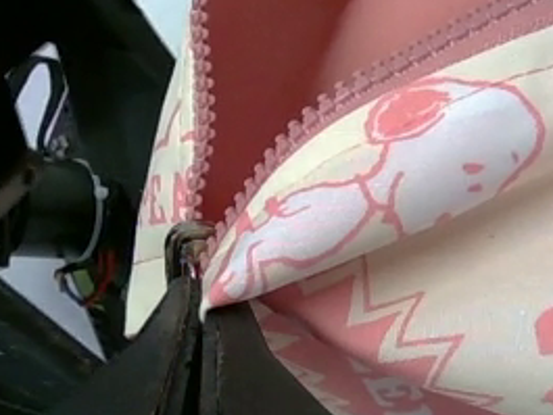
Is it more than 30 cm from the camera to point 213,149?
No.

What distance separates point 524,332 from point 524,71?
Just about 4.0 cm.

Now find how far point 1,69 is from point 82,57.
That's roughly 2.6 cm.

how far away is point 524,71 from the camera in this shot
12.4 cm from the camera.

